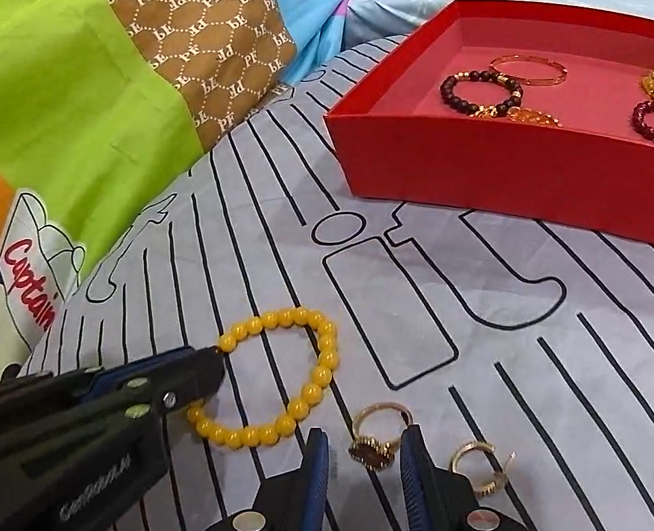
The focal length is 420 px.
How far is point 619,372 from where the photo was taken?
0.11m

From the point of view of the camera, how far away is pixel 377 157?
7.41 inches

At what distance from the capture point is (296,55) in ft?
1.30

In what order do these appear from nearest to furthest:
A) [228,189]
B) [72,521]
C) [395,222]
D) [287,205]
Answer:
[72,521]
[395,222]
[287,205]
[228,189]

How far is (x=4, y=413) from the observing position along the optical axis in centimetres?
10.8

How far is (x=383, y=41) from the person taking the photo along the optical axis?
39.5 centimetres

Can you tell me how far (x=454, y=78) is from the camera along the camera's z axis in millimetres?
276

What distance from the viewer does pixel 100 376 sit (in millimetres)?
134

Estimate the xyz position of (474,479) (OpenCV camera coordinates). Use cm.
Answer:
(4.5, 6.4, 11.0)

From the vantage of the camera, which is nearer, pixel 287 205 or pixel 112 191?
pixel 287 205

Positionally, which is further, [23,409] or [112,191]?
[112,191]

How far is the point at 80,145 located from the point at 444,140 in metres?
0.27

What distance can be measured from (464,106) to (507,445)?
0.21 meters

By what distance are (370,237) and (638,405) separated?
134 mm

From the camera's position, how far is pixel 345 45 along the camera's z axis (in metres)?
0.46

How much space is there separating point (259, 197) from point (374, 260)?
0.10 meters

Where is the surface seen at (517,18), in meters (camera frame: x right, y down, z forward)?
(0.153, -0.220, 0.289)

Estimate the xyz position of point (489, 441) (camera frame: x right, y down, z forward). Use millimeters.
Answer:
(51, 54, 116)

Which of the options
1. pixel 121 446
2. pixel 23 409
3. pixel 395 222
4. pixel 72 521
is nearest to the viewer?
pixel 72 521

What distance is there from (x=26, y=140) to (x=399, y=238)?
286 mm

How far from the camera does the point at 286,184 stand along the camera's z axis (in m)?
0.25

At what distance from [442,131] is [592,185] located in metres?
0.06

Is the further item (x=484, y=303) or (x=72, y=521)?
(x=484, y=303)
